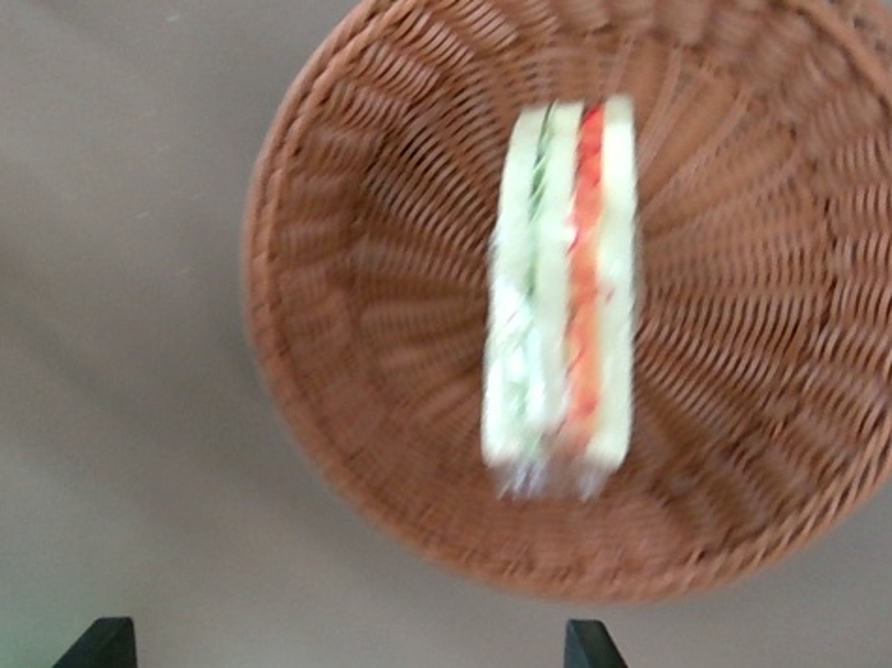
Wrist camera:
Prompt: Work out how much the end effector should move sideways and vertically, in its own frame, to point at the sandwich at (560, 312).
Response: Right 6.6 centimetres, then up 6.5 centimetres

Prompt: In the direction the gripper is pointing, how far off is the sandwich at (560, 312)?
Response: Approx. 10.8 centimetres

